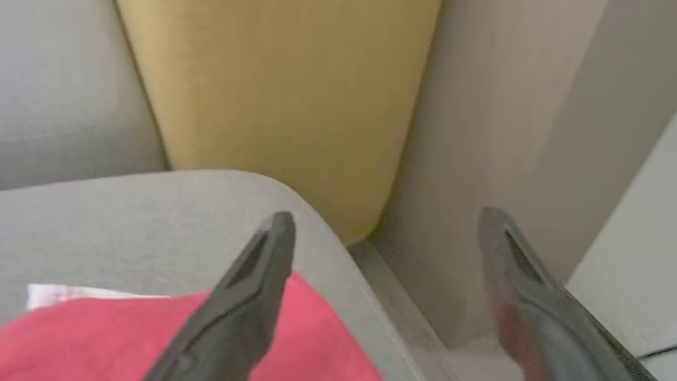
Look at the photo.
[request] Which is closest to the camera between pixel [15, 296] and pixel [555, 52]?
[reply] Weighing pixel [15, 296] against pixel [555, 52] for camera distance, the nearer is pixel [15, 296].
[request] How far off is pixel [528, 30] from whoever took this picture? Give it in cm.
[reply] Pixel [528, 30] lies at roughly 40.1 centimetres from the camera.
[request] Which is farther out, the yellow backrest cushion at pixel [267, 1] or pixel [60, 64]?
[reply] Comparing how far the yellow backrest cushion at pixel [267, 1] and pixel [60, 64] are from the camera, the farther is pixel [60, 64].
[request] Now find how far the yellow backrest cushion at pixel [267, 1] is from pixel [358, 151]. Give it in cm.
[reply] From pixel [358, 151] to the yellow backrest cushion at pixel [267, 1] it is 21.4 centimetres.
